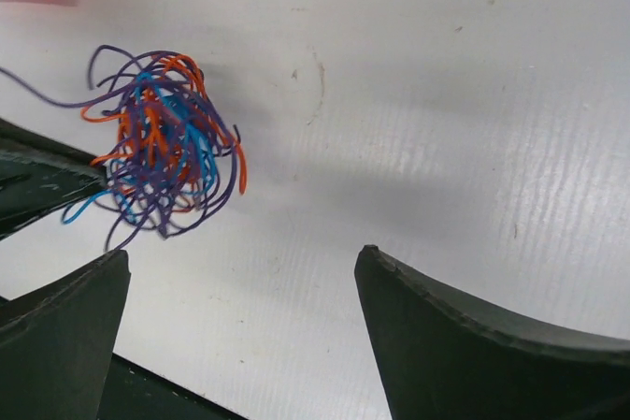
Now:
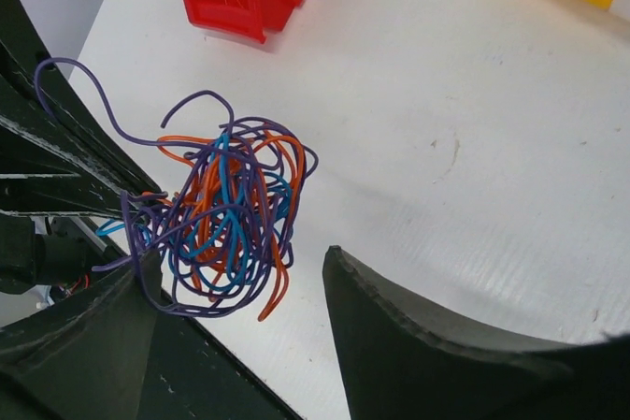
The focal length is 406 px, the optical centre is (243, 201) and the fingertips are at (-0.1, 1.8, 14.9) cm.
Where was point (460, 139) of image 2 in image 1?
[322, 61]
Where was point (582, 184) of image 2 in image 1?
[469, 81]
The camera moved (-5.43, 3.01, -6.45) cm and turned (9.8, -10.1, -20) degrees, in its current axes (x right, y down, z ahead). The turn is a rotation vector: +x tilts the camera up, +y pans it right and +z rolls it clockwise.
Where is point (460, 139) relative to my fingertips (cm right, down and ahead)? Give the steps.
Match in image 1: (322, 61)
Lens distortion: small
Without the rotation = (322, 61) rotated by (-9.8, 10.1, 20) degrees = (427, 176)
Parallax in y = 176 - 139 = 37 px
Pixels from centre = 176 - 201 = -25 px
Depth = (focal length × move down - pixels from centre × move ahead) / parallax = (406 × 3.01 - (-25) × (-6.45)) / 37 = (1222.06 - 161.25) / 37 = 1060.81 / 37 = 28.7 cm
Right of the camera ≈ 15.6 cm
Down from the camera ≈ -4.3 cm
Offset = (right, down, depth) - fingertips = (15.6, -4.3, 28.7) - (-0.1, 1.8, 14.9) = (15.7, -6.1, 13.8) cm
Between the fingers? no
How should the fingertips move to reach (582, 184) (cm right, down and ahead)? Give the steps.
Match in image 1: (469, 81)
Lens distortion: small
Without the rotation = (469, 81) rotated by (-9.8, 10.1, 20) degrees = (587, 247)
Parallax in y = 247 - 184 = 63 px
Pixels from centre = 247 - 201 = 46 px
Depth = (focal length × move down - pixels from centre × move ahead) / parallax = (406 × 3.01 - 46 × (-6.45)) / 63 = (1222.06 - (-296.7)) / 63 = 1518.76 / 63 = 24.1 cm
Right of the camera ≈ 20.5 cm
Down from the camera ≈ -0.9 cm
Offset = (right, down, depth) - fingertips = (20.5, -0.9, 24.1) - (-0.1, 1.8, 14.9) = (20.6, -2.7, 9.2) cm
Between the fingers? no
